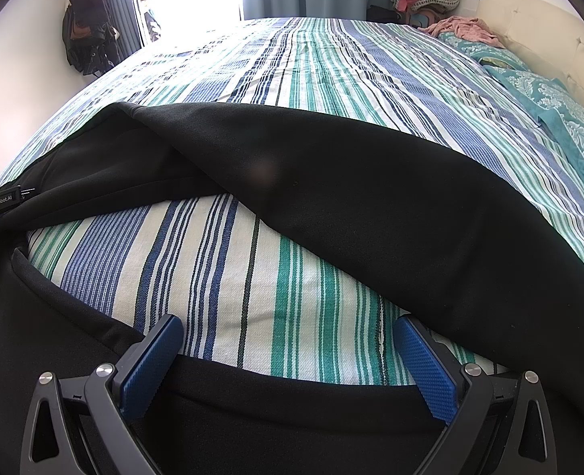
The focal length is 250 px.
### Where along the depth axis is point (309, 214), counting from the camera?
Around 4.7 in.

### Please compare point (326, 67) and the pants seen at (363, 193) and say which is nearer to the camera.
The pants seen at (363, 193).

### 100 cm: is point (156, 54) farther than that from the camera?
No.

